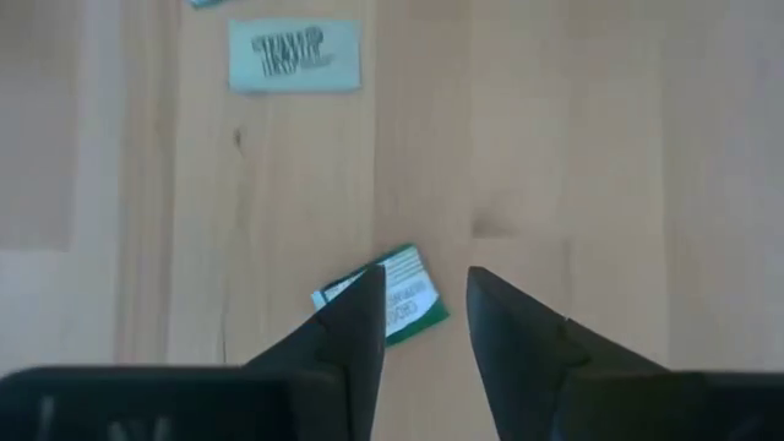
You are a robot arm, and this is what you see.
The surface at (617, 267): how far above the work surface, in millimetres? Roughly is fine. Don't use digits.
Zero millimetres.

